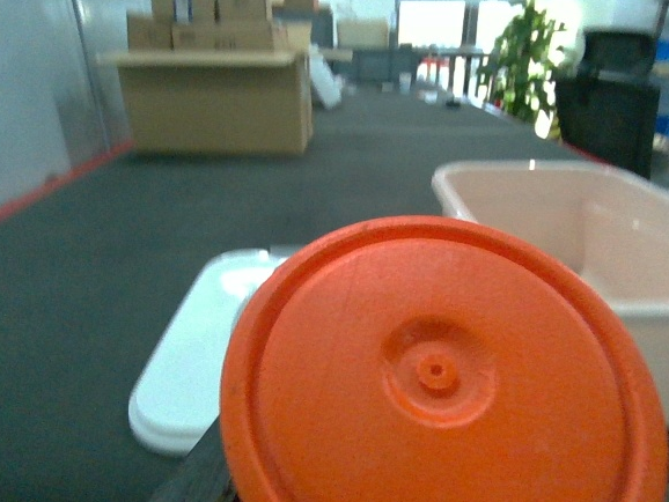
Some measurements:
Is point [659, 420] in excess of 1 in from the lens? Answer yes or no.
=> yes
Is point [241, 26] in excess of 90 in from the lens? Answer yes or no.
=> no
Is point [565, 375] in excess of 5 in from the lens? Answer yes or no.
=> no
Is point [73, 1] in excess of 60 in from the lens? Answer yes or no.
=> no
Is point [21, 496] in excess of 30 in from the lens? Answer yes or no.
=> no
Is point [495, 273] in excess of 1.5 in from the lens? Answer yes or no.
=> yes
